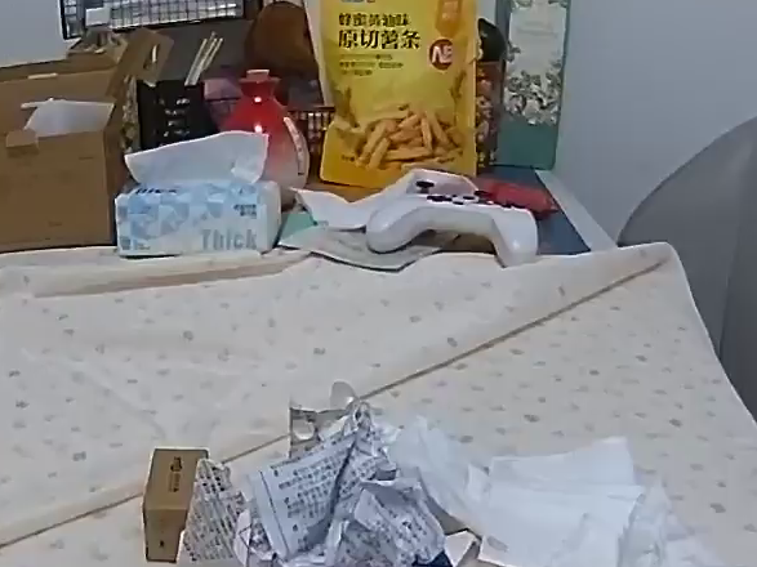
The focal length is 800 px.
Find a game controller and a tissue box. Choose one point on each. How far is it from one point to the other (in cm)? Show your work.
Game controller: at (441, 204), depth: about 69.8 cm
Tissue box: at (227, 215), depth: about 67.5 cm
Difference in the image plane: about 18.9 cm
Depth difference = 69.8 - 67.5 = 2.3 cm
Distance = sqrt(difference in the image plane^2 + depth difference^2) = sqrt(18.9^2 + 2.3^2) = 19.0 cm
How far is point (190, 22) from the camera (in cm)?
95.6
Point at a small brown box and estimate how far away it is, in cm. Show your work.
Position in the image: (169, 482)
Edge pixels: (149, 561), (180, 450)
Apparent span = sqrt((180 - 149)^2 + (561 - 450)^2) = 115 px
Real span: about 5.3 cm
Depth = focal length * real span / apparent span = 800 * 5.3 / 115 = 36.9 cm
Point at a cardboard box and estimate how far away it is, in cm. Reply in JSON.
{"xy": [26, 192], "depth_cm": 71.2}
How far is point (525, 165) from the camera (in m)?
1.054
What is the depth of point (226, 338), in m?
0.522
